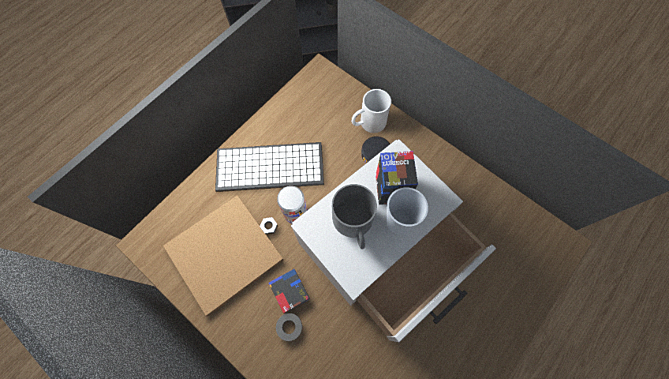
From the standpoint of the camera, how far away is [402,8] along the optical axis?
2235 mm

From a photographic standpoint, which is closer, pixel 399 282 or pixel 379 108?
pixel 399 282

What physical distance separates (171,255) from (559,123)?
40.30 inches

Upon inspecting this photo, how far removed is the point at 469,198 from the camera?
1039 mm

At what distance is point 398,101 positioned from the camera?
131.9cm

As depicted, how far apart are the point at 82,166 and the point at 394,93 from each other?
93.9cm

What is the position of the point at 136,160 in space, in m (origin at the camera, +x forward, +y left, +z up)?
(1.000, 0.526, 0.076)

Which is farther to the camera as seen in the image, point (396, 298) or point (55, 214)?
point (55, 214)

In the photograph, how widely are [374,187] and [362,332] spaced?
0.358 m

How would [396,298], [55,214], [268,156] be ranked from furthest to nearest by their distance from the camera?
[55,214] → [268,156] → [396,298]

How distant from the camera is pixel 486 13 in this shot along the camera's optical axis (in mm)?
2214

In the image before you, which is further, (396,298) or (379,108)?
(379,108)

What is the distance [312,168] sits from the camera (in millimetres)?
1060

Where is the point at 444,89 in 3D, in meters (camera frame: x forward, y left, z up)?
(1.109, -0.323, 0.293)

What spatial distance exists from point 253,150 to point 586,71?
77.18 inches

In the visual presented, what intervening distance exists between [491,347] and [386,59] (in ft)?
2.830

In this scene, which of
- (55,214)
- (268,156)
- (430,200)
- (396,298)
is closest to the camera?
(430,200)

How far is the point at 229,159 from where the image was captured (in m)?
1.070

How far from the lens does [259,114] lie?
3.742ft

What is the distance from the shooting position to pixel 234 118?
48.87 inches

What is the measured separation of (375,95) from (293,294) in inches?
22.90

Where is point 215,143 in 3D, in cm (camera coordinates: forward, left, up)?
(124.3, 39.1, 15.2)

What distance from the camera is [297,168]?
1057mm
